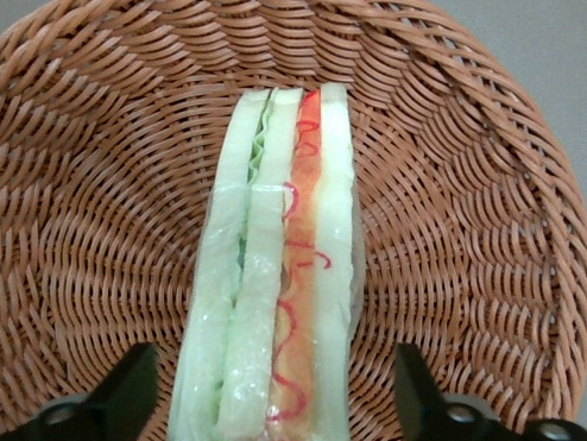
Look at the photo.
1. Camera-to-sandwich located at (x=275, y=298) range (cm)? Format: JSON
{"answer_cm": 13.8}
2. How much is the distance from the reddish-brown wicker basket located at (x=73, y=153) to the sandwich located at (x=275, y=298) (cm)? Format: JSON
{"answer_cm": 14.9}
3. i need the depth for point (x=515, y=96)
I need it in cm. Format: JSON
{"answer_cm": 17.0}
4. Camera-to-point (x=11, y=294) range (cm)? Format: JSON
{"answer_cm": 23.3}
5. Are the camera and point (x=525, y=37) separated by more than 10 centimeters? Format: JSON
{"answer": true}
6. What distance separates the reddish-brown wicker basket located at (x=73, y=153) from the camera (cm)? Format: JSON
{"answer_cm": 22.9}
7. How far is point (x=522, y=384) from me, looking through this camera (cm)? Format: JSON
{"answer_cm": 20.2}
